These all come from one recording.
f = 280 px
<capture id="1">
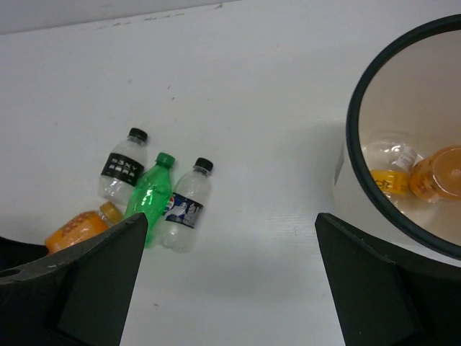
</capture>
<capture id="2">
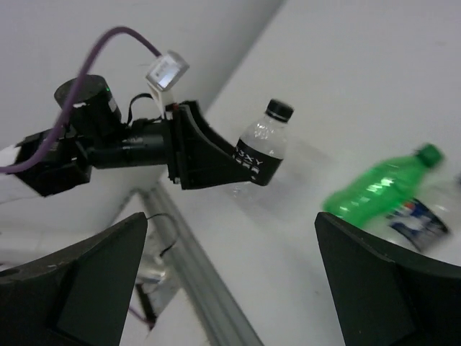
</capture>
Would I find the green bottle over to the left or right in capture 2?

Right.

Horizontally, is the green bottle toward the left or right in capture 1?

Left.

